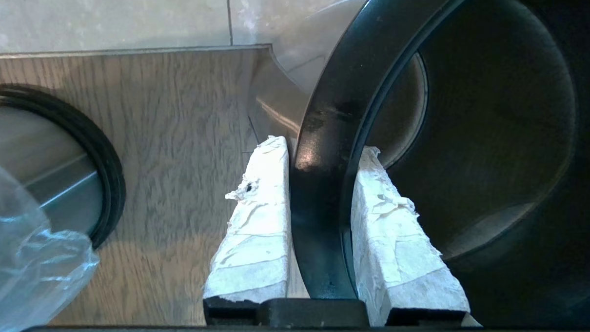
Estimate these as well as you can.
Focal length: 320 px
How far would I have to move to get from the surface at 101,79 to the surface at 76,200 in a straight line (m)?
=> The distance is about 0.145 m.
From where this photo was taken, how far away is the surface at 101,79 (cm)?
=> 36.6 cm from the camera.
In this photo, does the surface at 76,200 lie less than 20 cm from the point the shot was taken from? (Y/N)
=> N
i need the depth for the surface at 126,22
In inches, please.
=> Maybe 14.0 in.
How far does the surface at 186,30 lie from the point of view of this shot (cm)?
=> 37.1 cm from the camera.
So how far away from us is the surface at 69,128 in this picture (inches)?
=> Estimated at 13.8 in.
